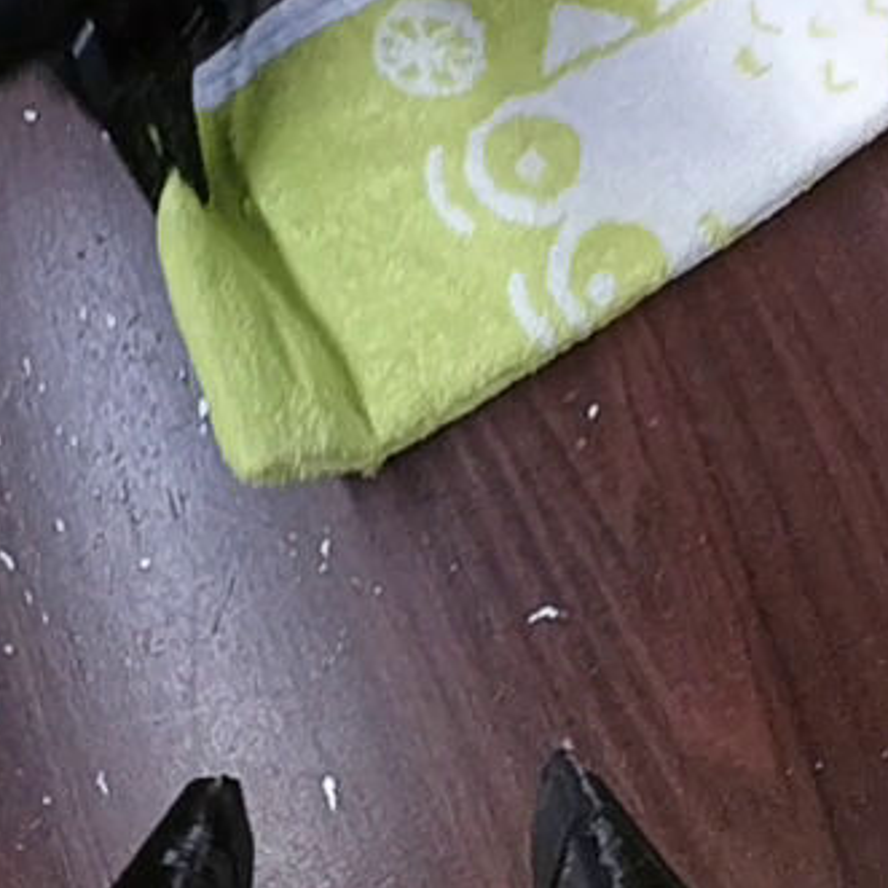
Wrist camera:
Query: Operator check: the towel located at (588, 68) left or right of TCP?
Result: Relative to my fingers, the towel located at (588, 68) is on my right.
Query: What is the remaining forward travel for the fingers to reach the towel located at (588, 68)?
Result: Along the tool axis, the towel located at (588, 68) sits beyond the tool tip by 16.6 cm.
